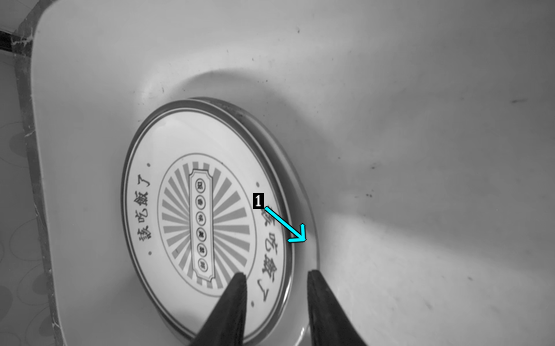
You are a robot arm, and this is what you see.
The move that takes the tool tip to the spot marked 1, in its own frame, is two centimetres to the right, zero centimetres up and two centimetres forward.
